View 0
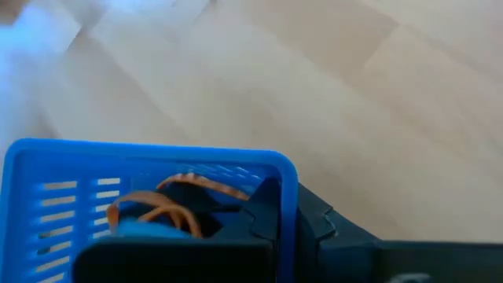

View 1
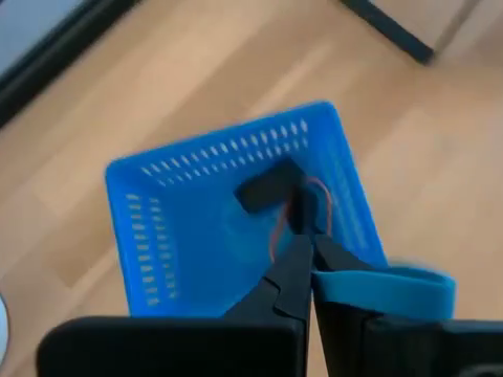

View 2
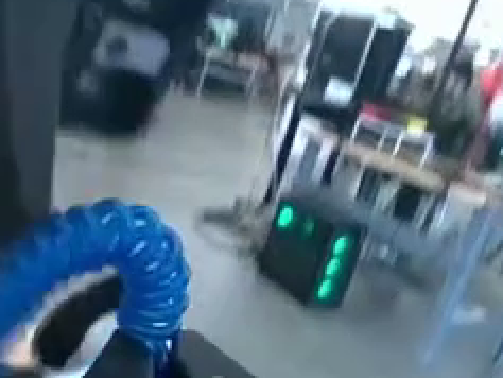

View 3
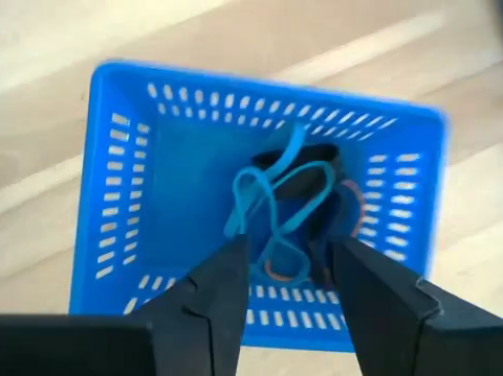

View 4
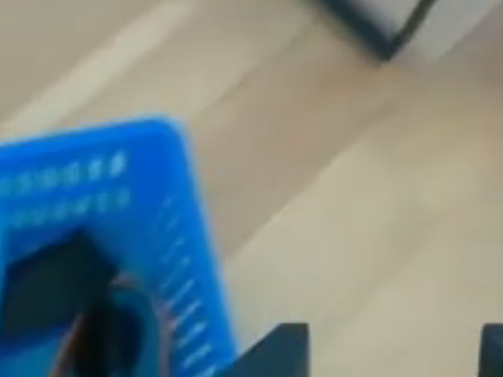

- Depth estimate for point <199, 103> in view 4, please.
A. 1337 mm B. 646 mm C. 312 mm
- C. 312 mm
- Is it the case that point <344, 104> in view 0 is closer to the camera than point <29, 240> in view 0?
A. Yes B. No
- B. No
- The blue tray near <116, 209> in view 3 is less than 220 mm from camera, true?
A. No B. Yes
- B. Yes
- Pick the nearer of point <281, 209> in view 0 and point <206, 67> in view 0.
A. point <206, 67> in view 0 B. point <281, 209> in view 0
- B. point <281, 209> in view 0
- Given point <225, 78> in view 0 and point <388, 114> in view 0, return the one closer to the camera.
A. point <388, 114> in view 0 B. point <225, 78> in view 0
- A. point <388, 114> in view 0
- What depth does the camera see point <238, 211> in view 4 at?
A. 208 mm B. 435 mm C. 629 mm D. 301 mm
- D. 301 mm
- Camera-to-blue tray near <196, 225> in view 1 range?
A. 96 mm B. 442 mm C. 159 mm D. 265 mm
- D. 265 mm
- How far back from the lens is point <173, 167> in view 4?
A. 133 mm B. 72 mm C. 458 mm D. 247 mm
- D. 247 mm
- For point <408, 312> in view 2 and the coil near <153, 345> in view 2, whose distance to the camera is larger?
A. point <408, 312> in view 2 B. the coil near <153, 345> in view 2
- A. point <408, 312> in view 2
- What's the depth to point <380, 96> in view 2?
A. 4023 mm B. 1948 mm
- A. 4023 mm
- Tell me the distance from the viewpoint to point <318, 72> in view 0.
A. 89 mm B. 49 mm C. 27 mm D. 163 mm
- D. 163 mm
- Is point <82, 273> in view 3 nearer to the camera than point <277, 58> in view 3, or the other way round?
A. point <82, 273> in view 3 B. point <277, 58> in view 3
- A. point <82, 273> in view 3
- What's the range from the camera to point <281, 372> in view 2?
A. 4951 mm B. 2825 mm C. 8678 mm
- B. 2825 mm
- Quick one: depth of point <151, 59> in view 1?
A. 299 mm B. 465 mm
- A. 299 mm
